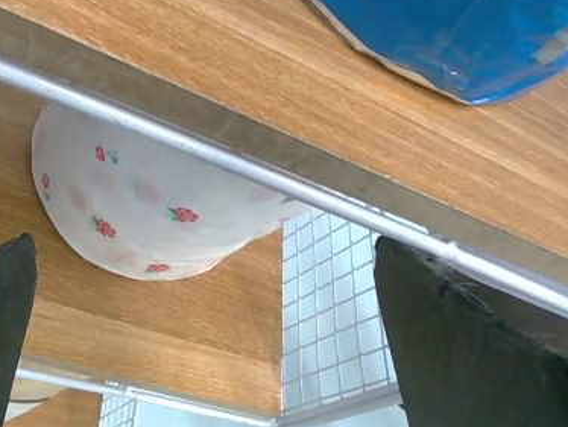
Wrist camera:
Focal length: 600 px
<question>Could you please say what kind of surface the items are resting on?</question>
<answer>Wood-look shelves.</answer>
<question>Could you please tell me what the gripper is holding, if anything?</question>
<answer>Nothing.</answer>
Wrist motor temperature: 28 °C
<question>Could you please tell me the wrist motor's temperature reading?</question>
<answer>28 °C.</answer>
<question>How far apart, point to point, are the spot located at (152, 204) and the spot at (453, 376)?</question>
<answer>Roughly 12.3 centimetres</answer>
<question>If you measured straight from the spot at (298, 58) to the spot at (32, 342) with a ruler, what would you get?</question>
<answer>Roughly 15.9 centimetres</answer>
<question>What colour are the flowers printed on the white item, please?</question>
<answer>Red, with green leaves.</answer>
